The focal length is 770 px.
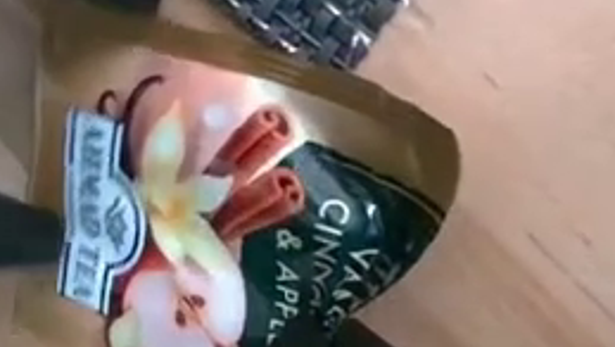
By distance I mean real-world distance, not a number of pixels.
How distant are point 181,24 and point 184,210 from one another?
1.03 inches

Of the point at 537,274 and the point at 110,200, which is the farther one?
the point at 110,200

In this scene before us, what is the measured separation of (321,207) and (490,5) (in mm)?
32

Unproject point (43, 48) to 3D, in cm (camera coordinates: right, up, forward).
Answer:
(-4.1, 1.9, 11.8)

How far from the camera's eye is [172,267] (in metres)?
0.113

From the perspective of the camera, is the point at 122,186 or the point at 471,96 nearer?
the point at 471,96

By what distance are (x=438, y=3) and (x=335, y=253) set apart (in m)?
0.033

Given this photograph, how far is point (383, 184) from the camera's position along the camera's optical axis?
98 mm

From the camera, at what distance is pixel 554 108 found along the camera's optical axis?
0.295 feet

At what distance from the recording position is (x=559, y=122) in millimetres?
90

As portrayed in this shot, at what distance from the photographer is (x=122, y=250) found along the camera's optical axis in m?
0.116

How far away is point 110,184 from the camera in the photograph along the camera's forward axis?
0.116m

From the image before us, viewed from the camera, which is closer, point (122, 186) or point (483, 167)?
point (483, 167)

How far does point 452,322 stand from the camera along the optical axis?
0.322ft

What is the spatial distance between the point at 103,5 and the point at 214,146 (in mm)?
26

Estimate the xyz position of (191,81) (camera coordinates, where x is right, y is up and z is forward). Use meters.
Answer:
(-0.016, 0.013, 0.107)

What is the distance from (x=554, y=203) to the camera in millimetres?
91

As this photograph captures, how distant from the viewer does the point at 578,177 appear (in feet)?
0.295

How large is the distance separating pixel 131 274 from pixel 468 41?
0.196ft

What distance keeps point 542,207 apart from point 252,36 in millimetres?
43

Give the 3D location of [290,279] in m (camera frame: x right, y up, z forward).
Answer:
(-0.002, -0.014, 0.102)
